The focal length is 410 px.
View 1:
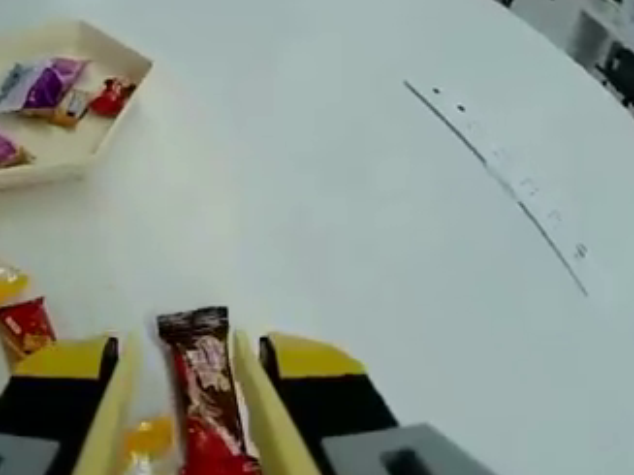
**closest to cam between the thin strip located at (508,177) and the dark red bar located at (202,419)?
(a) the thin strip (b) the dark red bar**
(b)

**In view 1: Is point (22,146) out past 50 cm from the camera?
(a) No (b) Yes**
(a)

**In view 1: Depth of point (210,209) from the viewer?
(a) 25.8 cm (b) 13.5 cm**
(a)

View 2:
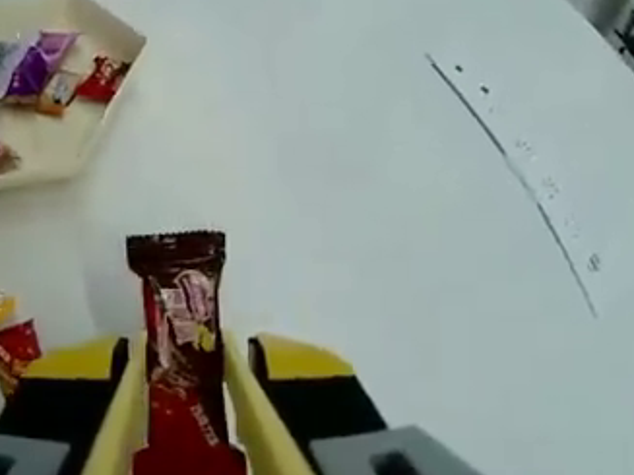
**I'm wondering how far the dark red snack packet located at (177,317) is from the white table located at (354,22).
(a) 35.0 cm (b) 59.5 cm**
(a)

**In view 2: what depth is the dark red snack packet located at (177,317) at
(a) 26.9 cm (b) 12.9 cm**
(b)

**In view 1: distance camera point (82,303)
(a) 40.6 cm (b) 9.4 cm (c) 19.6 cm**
(c)

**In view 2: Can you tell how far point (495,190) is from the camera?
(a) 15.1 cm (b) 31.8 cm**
(b)

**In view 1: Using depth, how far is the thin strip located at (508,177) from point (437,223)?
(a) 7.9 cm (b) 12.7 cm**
(b)

